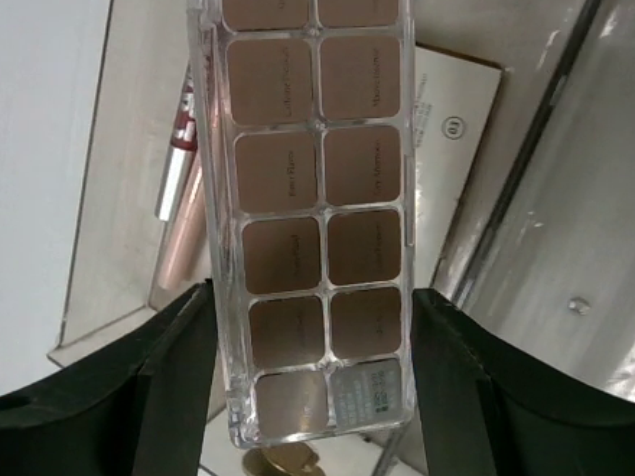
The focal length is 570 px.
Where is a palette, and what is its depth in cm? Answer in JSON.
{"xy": [300, 32], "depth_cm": 12.5}
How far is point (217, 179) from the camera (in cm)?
13.3
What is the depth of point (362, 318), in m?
0.150
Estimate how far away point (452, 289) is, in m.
0.223
